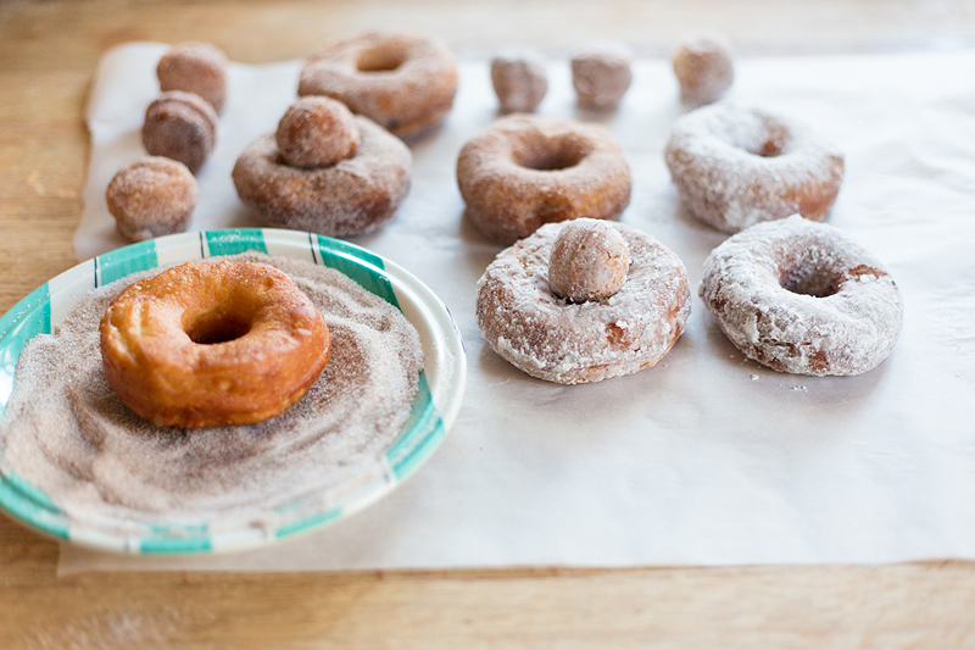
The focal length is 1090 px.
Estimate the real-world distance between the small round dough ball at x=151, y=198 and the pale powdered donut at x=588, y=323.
21 cm.
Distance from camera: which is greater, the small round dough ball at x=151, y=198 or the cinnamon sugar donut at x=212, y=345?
The small round dough ball.
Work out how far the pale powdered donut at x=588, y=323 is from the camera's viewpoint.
42 cm.
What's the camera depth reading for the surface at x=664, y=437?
41 cm.
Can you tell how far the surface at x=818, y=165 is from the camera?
51 cm.
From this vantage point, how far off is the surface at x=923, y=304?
47 cm.
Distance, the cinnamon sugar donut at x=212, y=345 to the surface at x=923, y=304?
30 cm.
